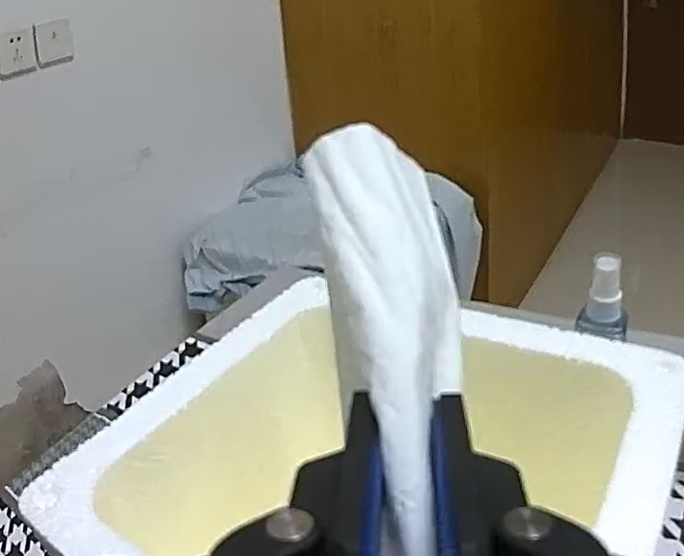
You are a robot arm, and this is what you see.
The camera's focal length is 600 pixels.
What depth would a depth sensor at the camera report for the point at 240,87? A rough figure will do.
Close to 1.5 m.
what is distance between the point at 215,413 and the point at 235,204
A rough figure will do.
Roughly 1.4 m.
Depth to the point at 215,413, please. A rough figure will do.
0.2 m.
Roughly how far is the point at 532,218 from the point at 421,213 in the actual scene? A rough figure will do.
It's about 1.9 m.
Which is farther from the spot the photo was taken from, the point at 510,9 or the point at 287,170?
That would be the point at 287,170.
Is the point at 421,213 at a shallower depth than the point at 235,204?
Yes
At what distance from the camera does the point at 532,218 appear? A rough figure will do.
Looks like 1.9 m.
